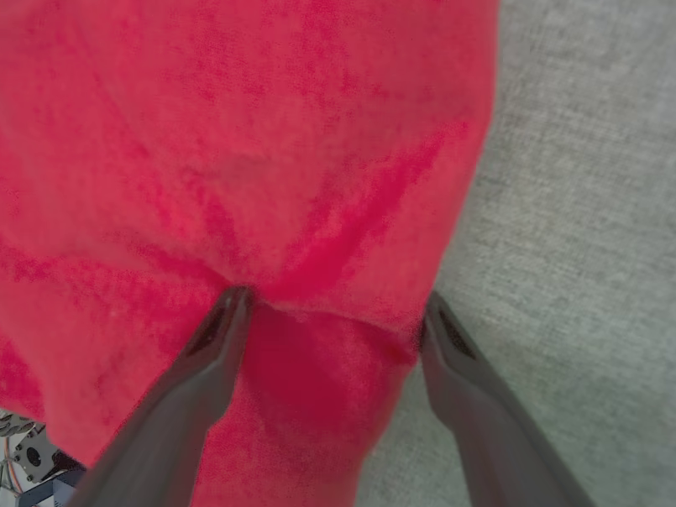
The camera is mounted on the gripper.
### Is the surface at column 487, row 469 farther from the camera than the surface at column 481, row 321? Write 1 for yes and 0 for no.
0

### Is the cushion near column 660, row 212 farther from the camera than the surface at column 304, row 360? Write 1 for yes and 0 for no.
0

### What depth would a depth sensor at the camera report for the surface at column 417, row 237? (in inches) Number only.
3.6

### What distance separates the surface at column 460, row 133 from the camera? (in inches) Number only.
3.4

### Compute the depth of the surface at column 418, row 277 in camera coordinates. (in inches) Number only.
3.7

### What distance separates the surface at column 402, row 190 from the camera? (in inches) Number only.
3.6

